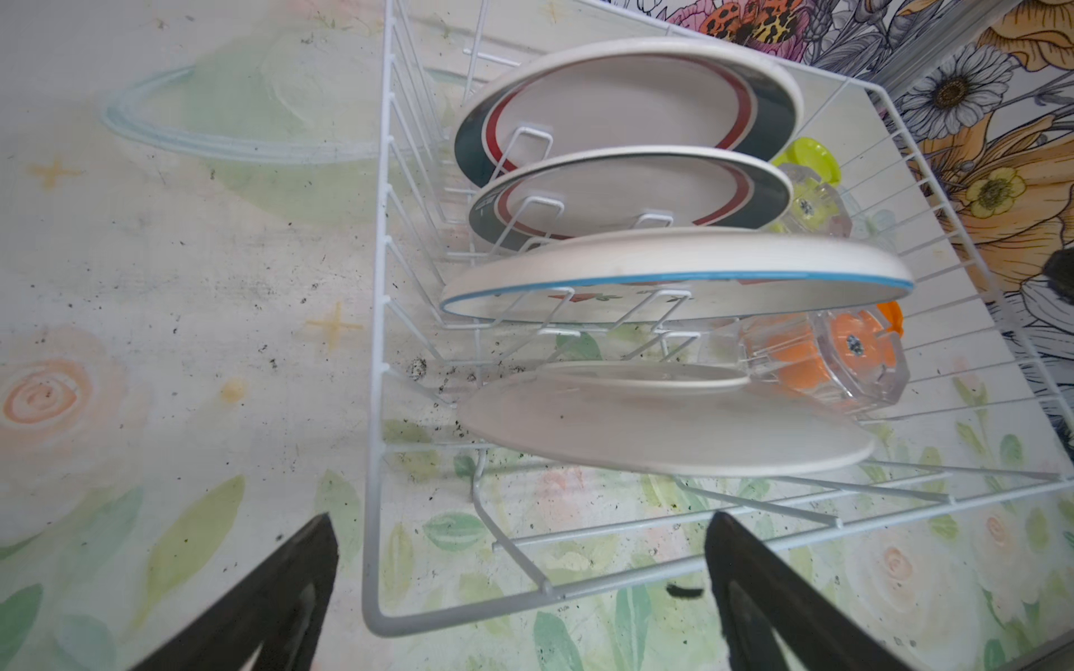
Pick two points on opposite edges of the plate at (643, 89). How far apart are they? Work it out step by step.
Actual span ≈ 15.8 cm
Edges: (461, 120), (799, 90)
Span in pixels = √((799 - 461)² + (120 - 90)²) = 339 px
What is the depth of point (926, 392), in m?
0.402
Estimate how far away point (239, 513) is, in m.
0.198
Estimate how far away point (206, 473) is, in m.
0.200
